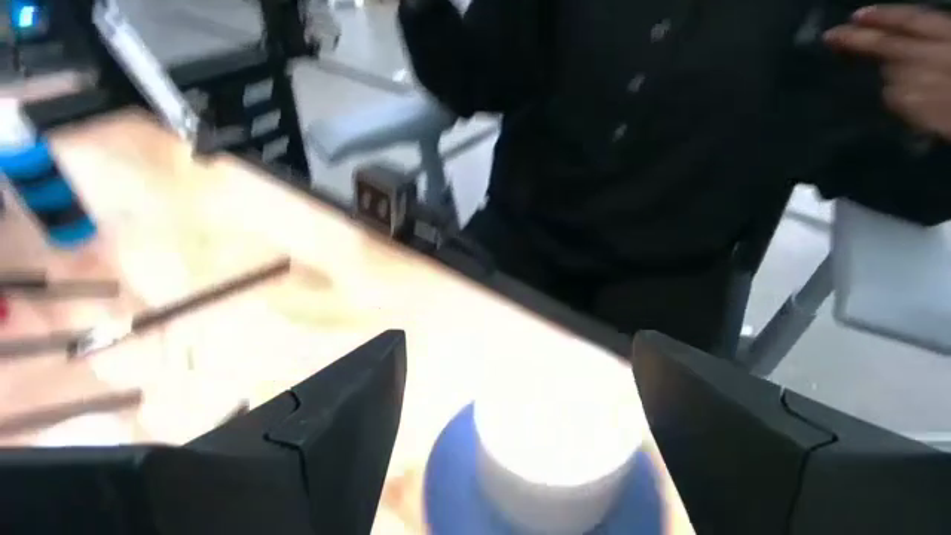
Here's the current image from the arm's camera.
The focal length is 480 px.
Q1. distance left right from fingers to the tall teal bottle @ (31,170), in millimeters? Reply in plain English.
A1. The off-center distance of the tall teal bottle @ (31,170) from the gripper centerline is 325 mm to the left.

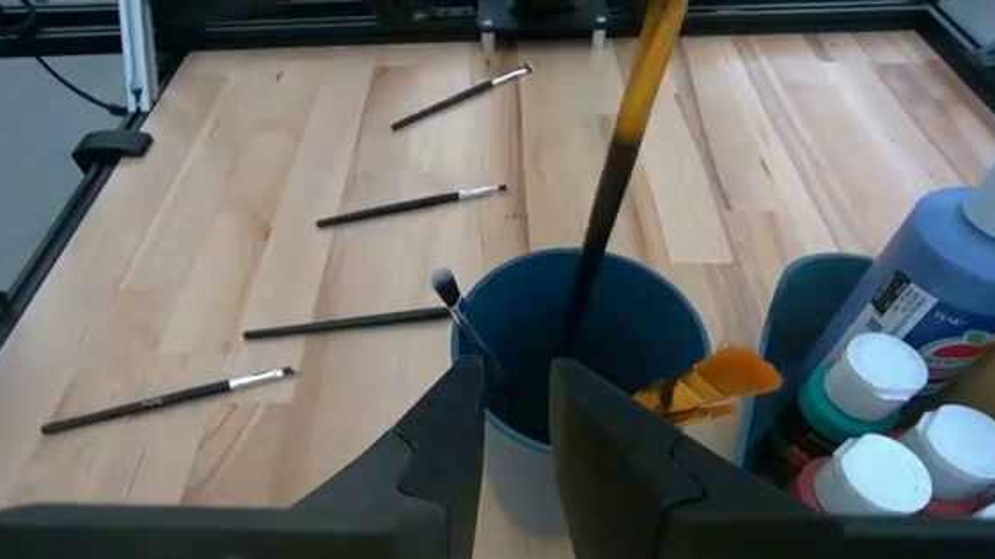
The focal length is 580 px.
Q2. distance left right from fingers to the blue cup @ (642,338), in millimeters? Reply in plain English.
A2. The off-center distance of the blue cup @ (642,338) from the gripper centerline is 56 mm to the right.

